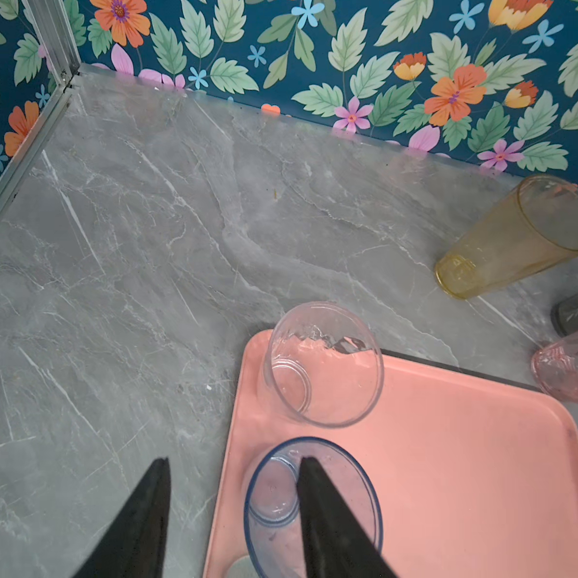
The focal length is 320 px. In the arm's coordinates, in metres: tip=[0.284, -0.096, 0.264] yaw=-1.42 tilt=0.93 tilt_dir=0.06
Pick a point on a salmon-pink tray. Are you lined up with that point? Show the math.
Salmon-pink tray: pixel (466, 448)
Spot straight below the gripper: (210, 463)
Error right in the picture ≈ 0.274 m
Error up in the picture ≈ 0.012 m
Picture right, in the arm's axes = (cos(yaw), sin(yaw)) = (cos(-1.42), sin(-1.42)) = (0.150, -0.989)
Picture up, in the arm's axes = (-sin(yaw), cos(yaw)) = (0.989, 0.150)
Move = error right * picture right + error up * picture up = 0.274 * (0.150, -0.989) + 0.012 * (0.989, 0.150) = (0.053, -0.269) m
New position = tip + move = (0.284, -0.096) + (0.053, -0.269) = (0.337, -0.365) m
Distance to move = sqrt(0.053^2 + (-0.269)^2) = 0.274 m
Lined up (within 0.02 m)? 0.274 >= 0.02, so no
